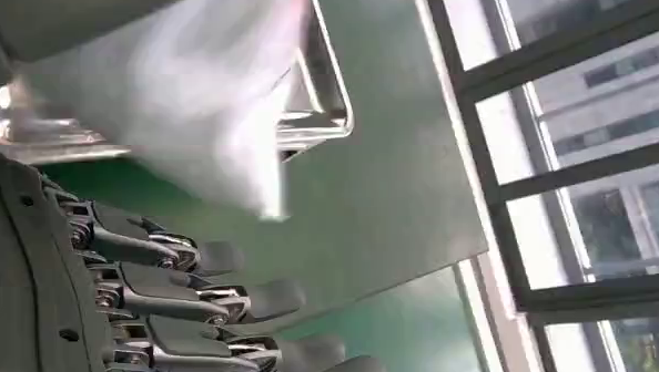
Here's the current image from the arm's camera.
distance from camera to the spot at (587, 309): 2.54 metres.
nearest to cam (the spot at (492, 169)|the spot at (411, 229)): The spot at (411, 229).
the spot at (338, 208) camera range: 0.44 metres.
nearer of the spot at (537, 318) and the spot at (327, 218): The spot at (327, 218).
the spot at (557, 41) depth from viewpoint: 2.55 metres.
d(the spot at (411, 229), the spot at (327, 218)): 0.15 metres.
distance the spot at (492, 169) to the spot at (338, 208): 2.52 metres.
